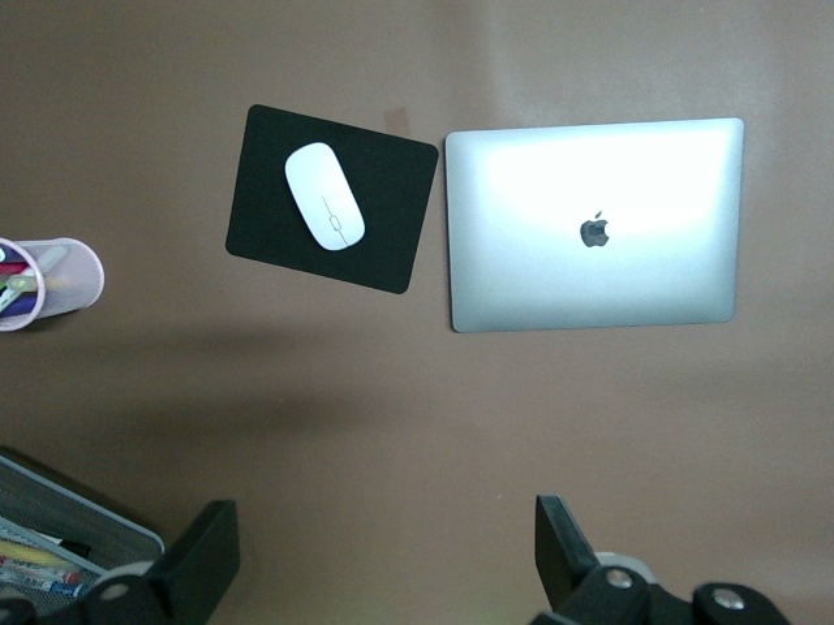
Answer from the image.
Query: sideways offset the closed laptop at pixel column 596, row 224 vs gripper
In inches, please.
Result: right by 7.6 inches
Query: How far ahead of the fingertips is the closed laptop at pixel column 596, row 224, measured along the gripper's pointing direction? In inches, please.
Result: 14.7 inches
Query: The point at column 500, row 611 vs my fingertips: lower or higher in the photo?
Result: lower
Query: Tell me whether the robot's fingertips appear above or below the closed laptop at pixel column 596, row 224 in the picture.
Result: below
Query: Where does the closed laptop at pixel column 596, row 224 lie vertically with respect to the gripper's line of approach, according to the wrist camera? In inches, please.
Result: up by 5.0 inches
